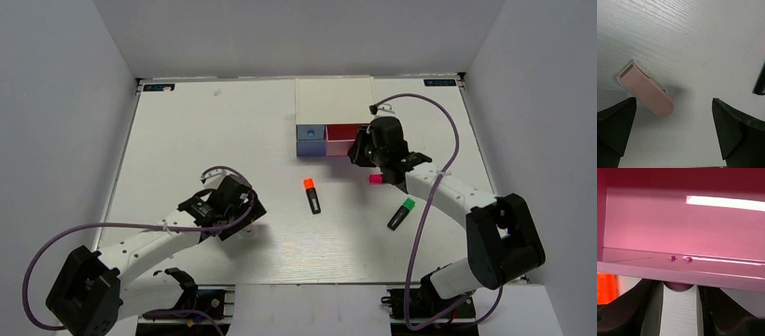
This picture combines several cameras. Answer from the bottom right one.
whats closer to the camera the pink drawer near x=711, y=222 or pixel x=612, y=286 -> I'd say the pink drawer near x=711, y=222.
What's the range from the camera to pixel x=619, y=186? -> 0.179 m, roughly.
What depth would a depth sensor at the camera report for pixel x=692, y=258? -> 0.158 m or so.
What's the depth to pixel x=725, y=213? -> Approximately 0.156 m.
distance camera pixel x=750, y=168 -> Around 0.149 m.
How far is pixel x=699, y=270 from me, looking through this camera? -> Somewhere near 0.104 m.
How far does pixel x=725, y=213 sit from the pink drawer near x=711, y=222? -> Close to 0.010 m.
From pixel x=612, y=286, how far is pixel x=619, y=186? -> It's about 0.130 m.
